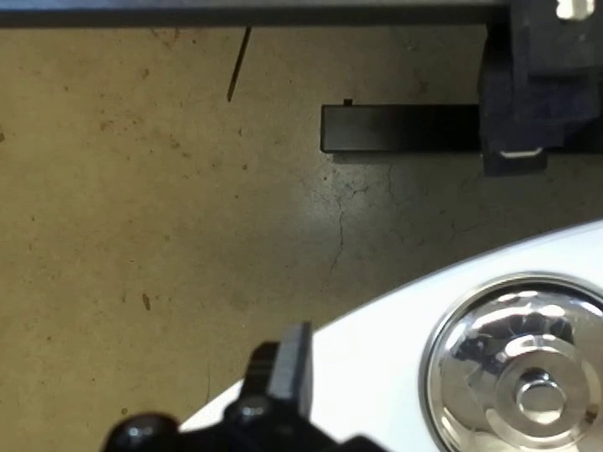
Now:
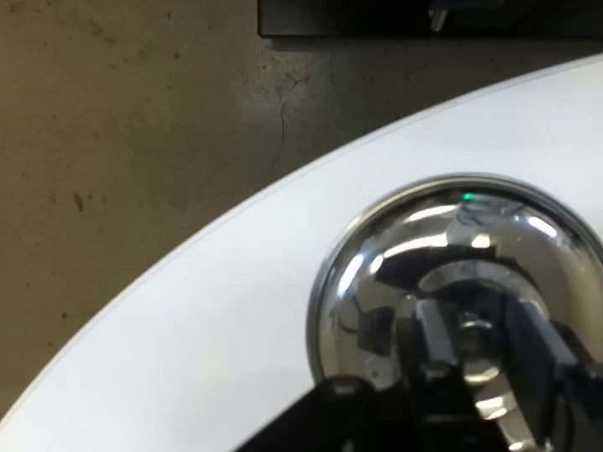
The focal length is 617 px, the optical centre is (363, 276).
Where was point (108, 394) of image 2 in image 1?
out of view
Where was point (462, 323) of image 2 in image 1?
moved
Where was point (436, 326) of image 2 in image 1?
moved
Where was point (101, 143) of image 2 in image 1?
[171, 246]
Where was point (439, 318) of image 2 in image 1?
moved
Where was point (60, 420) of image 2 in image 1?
out of view
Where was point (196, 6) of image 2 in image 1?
[265, 124]
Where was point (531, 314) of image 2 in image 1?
moved
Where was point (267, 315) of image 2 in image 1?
hidden
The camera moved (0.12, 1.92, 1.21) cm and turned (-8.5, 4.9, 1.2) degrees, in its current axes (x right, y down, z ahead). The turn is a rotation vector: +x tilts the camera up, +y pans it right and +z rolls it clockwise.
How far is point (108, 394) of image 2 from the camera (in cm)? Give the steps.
Match in image 1: out of view, so can't triangulate
Depth by eye ≈ 26.4 cm
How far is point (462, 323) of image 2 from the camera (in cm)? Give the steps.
Match in image 1: it moved, so can't triangulate
Depth by eye ≈ 17.0 cm
